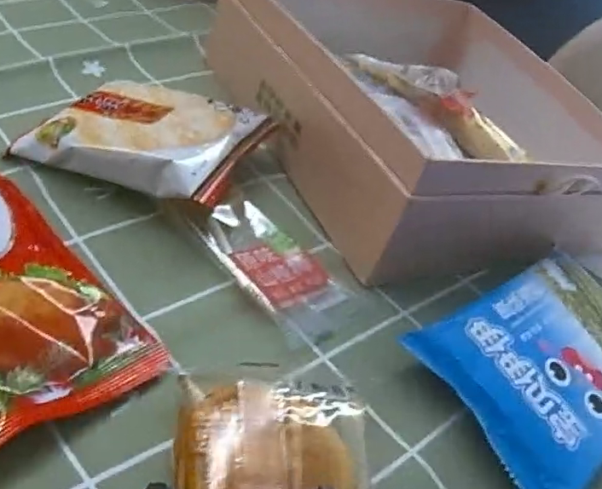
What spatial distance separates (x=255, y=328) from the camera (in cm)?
23.8

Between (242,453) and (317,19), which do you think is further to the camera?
(317,19)

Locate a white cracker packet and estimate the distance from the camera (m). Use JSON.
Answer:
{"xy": [145, 129], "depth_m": 0.272}

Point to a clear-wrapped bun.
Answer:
(269,457)

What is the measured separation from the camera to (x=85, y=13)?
0.401 m

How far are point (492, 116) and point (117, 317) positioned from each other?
0.332m

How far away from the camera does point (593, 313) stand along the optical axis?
0.932ft

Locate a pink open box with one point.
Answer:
(418, 125)

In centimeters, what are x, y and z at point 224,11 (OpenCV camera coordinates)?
(-4.2, -14.0, 36.2)

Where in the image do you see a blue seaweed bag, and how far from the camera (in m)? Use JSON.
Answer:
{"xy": [546, 372], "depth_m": 0.245}

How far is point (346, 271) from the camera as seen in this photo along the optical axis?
11.03 inches

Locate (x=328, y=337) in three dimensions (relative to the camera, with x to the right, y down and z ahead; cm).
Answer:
(1.1, 3.6, 24.6)

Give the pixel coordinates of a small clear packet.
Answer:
(281,270)

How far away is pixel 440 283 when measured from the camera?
29.4 cm

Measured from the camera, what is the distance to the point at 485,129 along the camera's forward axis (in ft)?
1.275

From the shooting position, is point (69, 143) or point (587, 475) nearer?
point (587, 475)

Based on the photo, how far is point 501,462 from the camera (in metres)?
0.213

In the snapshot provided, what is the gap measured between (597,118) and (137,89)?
10.84 inches

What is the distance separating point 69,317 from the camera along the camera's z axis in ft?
0.679

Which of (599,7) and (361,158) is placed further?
(599,7)

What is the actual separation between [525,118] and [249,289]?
0.268m

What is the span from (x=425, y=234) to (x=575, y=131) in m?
0.187
